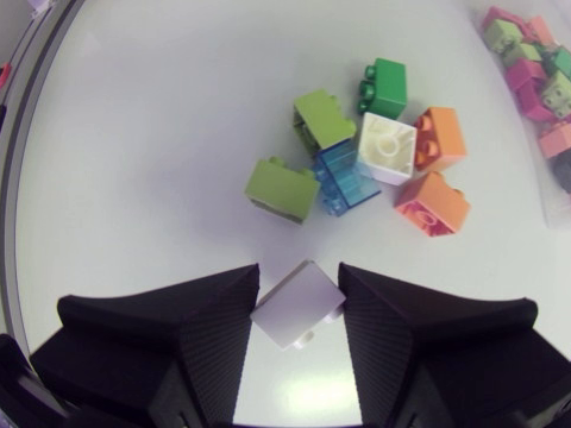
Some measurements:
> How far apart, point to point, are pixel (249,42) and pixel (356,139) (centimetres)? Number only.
11.2
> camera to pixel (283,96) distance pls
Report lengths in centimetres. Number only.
16.6
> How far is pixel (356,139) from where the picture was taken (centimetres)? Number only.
16.0
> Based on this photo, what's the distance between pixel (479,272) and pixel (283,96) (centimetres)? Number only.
17.9
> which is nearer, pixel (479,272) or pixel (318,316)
pixel (318,316)
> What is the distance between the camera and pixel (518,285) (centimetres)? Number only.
14.3
